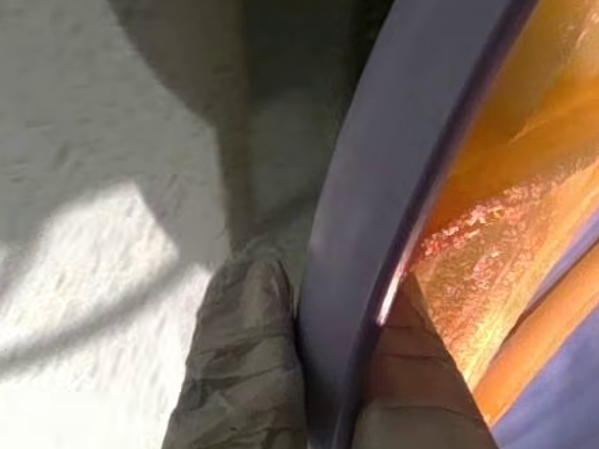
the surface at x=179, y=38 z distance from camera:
18.7 centimetres
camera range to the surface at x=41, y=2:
16.4 centimetres
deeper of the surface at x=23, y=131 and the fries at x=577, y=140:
The surface at x=23, y=131
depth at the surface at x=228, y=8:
19.1 centimetres
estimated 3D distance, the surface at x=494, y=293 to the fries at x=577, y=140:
3.1 centimetres
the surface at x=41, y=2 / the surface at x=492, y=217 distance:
9.0 centimetres
